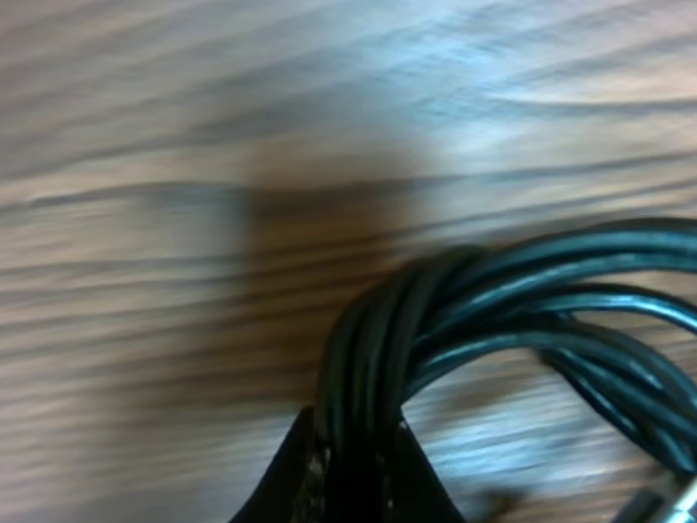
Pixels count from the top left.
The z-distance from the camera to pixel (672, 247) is 9.7 cm.
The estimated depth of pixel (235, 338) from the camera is 10.5 cm.
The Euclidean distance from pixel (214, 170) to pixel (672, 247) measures 9.5 cm.
